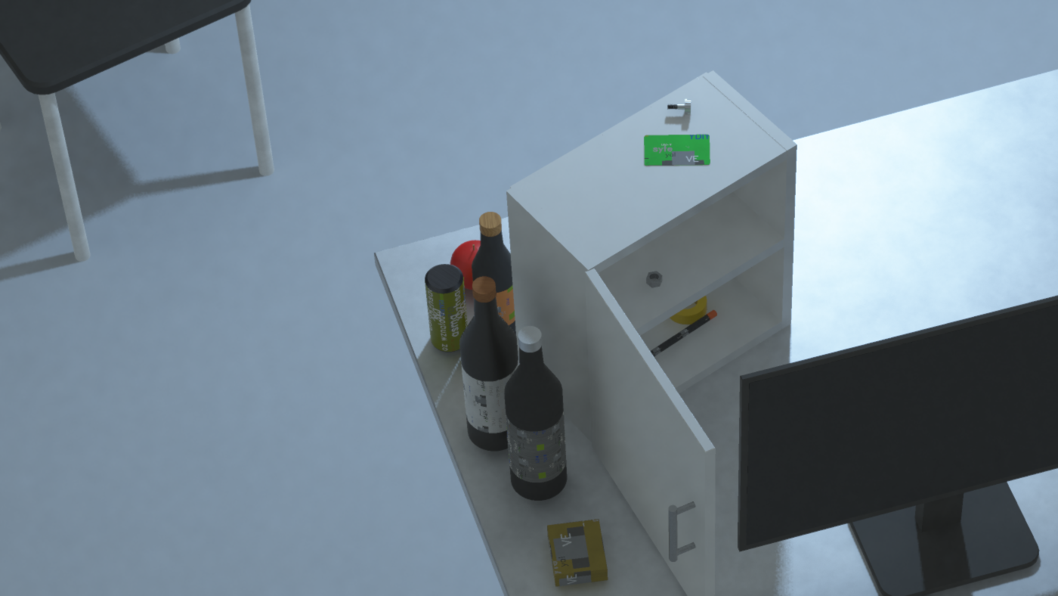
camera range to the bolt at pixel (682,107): 4.2 m
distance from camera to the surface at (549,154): 5.9 m
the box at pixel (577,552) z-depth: 4.2 m
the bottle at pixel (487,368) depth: 4.2 m
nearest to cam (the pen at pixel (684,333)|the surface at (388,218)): The pen at pixel (684,333)
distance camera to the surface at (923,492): 4.1 m
